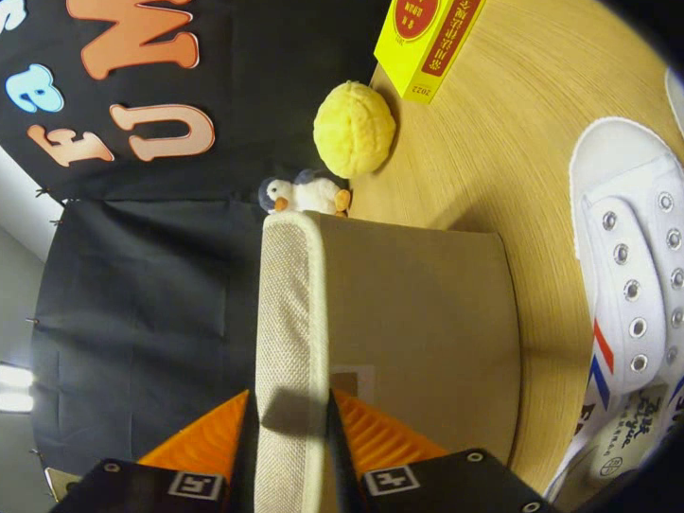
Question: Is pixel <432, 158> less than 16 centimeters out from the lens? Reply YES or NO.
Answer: NO.

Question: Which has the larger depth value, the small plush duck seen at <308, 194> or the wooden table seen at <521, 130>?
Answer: That would be the small plush duck.

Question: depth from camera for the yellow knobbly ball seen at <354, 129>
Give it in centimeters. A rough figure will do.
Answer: Around 42 centimeters.

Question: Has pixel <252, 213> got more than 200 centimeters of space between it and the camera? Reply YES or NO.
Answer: NO.

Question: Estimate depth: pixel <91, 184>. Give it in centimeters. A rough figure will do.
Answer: The depth is 98 centimeters.

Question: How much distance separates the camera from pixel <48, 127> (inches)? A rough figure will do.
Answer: Looks like 24 inches.

